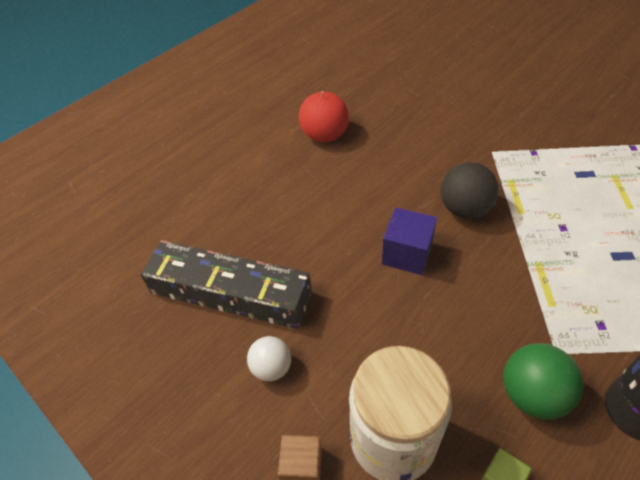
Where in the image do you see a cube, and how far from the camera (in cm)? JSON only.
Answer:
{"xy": [300, 458], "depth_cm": 44.8}

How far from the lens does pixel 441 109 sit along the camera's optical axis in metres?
0.78

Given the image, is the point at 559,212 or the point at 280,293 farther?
the point at 559,212

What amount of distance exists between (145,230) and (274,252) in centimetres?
16.9

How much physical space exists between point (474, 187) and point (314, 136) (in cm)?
23.3

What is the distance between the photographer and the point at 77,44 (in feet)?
6.84

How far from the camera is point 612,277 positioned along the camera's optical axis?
1.906 feet

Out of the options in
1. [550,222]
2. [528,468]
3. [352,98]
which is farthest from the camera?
[352,98]

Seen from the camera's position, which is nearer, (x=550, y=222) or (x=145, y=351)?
(x=145, y=351)

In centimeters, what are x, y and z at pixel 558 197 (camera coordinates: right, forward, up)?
(29.7, 65.7, 5.3)

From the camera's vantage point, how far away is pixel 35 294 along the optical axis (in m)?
0.61

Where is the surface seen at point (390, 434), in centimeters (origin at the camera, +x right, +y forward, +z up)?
(5.0, 37.5, -13.8)

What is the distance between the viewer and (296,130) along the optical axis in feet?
2.50

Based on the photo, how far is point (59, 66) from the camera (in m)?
1.99

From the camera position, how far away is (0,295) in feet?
2.00

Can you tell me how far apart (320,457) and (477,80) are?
60.7cm

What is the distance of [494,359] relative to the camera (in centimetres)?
52.9

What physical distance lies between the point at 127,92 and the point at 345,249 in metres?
0.47
